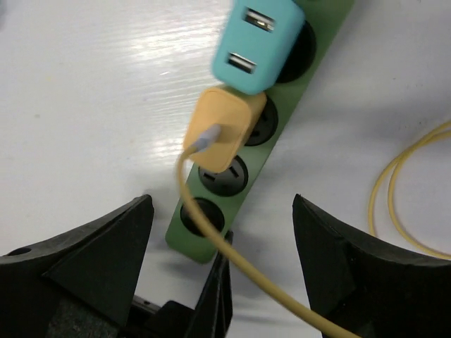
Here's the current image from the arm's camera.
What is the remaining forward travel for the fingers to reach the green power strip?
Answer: Roughly 7.3cm
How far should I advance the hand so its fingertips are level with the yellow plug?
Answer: Roughly 2.2cm
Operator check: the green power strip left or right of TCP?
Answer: Right
